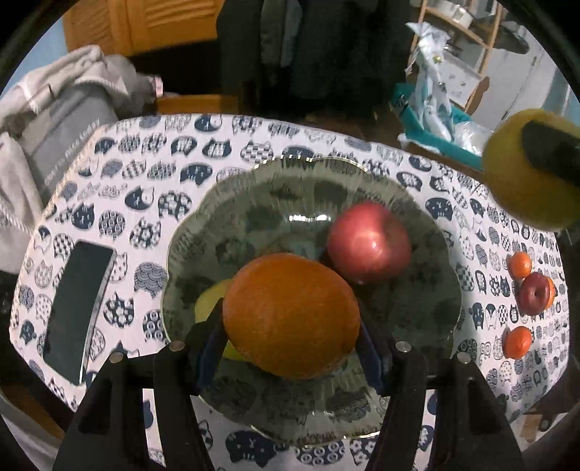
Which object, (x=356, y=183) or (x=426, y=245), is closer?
(x=426, y=245)

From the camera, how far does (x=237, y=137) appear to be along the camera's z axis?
0.259 meters

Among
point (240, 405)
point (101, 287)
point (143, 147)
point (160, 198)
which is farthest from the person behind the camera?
point (143, 147)

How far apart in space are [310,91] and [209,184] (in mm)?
360

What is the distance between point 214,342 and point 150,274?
15.6cm

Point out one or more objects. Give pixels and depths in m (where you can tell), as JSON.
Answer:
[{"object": "grey-green scalloped plate", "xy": [410, 315], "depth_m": 0.184}, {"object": "dark red apple", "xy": [535, 292]}, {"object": "black phone", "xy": [78, 308]}, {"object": "cat-print tablecloth", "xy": [152, 174], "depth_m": 0.232}, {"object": "yellow fruit", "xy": [207, 301], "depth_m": 0.136}]

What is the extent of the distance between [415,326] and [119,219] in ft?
1.107

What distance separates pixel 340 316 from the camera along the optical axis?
3.04 inches

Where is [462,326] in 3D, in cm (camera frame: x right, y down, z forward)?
(18.1, 8.5, 16.6)

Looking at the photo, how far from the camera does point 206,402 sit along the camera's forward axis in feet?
0.342

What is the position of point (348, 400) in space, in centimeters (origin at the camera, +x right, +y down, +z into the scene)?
(5.2, 13.4, 15.2)

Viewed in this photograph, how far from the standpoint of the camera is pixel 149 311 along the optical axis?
174 mm

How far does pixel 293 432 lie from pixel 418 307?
0.161 metres

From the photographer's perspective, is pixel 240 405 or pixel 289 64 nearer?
pixel 240 405

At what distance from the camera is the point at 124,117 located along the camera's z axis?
44.8cm

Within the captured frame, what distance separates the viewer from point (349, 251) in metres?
0.161

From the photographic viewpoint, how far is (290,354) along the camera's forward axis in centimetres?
7.2

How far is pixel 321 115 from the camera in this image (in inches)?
28.06
